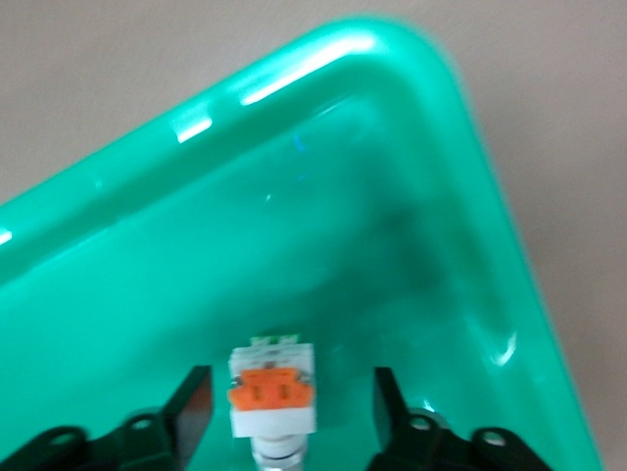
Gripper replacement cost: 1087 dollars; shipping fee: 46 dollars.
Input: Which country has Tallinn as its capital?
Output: Estonia
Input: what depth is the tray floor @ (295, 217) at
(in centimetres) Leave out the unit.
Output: 17.1
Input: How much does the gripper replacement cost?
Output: 1087 dollars
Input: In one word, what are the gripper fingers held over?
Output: Tray
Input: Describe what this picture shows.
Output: Two black gripper fingers reach in from the bottom over shiny green plastic, with a small white and orange part between them.
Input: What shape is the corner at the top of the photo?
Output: Rounded
